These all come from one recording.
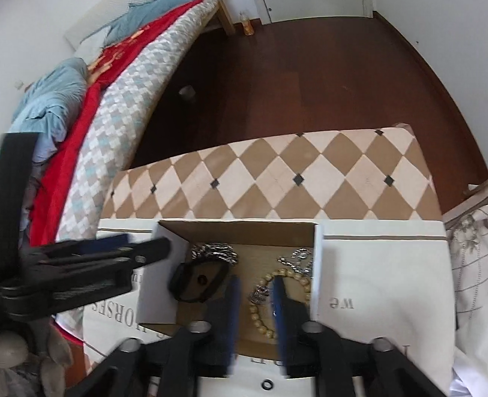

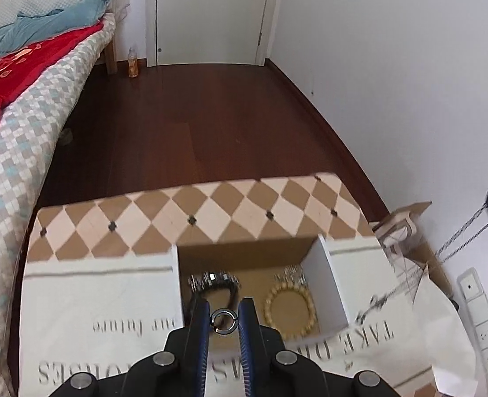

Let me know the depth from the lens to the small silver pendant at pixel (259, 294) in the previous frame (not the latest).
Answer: around 24.4cm
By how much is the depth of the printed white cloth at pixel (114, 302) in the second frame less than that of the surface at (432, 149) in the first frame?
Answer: 39.2cm
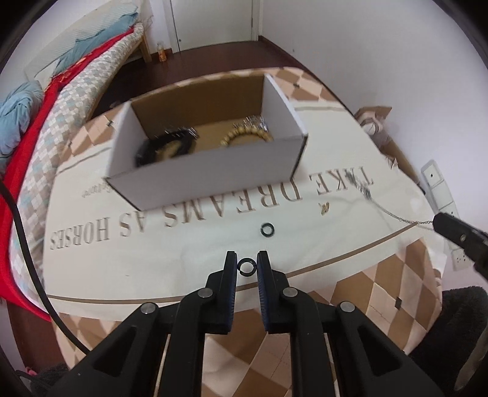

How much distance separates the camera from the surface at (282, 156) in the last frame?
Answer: around 16.0cm
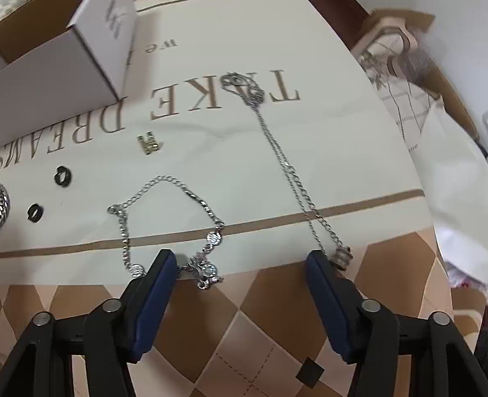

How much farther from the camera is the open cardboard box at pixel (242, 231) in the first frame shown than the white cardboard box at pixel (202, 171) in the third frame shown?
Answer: 8.4cm
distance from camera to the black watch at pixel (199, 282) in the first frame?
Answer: around 27.3cm
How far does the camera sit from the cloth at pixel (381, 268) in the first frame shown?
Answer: around 21.5cm
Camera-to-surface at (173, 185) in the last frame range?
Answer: around 13.7cm
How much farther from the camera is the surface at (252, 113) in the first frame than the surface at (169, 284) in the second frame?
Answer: 71.6cm
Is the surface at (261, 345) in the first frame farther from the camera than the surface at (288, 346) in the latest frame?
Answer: yes
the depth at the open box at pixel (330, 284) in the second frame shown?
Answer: around 29.6cm
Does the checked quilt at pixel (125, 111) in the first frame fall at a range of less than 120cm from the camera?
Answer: yes
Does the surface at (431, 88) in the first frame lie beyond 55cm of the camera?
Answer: yes
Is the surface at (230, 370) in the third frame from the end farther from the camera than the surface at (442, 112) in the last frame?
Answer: no
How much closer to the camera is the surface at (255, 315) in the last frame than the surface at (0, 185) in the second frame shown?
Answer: 24.6cm
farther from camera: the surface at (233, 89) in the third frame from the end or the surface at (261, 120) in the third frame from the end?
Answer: the surface at (233, 89) in the third frame from the end
